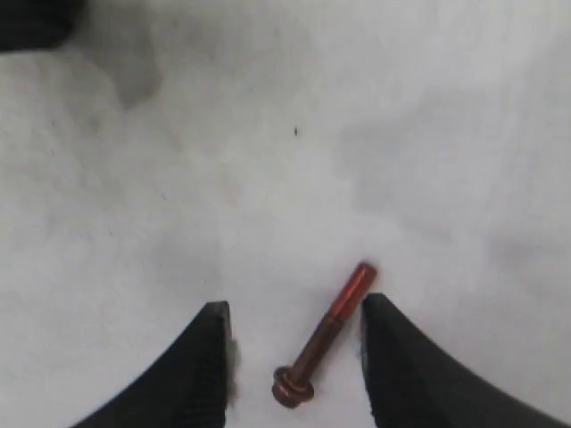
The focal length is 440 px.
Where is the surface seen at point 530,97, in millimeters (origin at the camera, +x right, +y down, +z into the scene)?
(101, -41, 185)

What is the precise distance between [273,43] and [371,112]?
0.059m

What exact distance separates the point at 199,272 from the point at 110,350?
69 millimetres

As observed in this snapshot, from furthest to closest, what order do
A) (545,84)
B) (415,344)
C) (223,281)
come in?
(223,281)
(545,84)
(415,344)

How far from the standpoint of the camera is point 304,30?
20.8 centimetres

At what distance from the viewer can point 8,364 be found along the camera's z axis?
25.3 centimetres

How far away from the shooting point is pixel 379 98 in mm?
200

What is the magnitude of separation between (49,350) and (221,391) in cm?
20.6

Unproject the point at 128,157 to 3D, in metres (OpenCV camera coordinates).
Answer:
(-0.085, -0.020, 0.231)

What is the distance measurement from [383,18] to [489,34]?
0.151 feet

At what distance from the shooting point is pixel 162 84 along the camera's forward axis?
22.6 centimetres

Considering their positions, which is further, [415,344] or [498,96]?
[498,96]

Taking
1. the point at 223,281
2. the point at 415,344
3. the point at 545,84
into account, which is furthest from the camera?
the point at 223,281

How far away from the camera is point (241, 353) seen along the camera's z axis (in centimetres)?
21.8

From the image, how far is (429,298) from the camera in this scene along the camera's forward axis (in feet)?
0.644

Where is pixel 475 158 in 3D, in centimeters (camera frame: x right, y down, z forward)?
(8.1, -1.6, 19.1)

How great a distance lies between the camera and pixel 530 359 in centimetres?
18.7

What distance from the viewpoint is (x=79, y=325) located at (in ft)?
0.789

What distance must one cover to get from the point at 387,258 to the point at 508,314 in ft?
0.181

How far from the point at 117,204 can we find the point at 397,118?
150mm

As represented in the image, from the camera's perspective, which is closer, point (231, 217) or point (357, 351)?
point (357, 351)

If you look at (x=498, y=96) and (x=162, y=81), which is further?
(x=162, y=81)

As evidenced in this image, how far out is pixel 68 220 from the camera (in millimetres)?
240
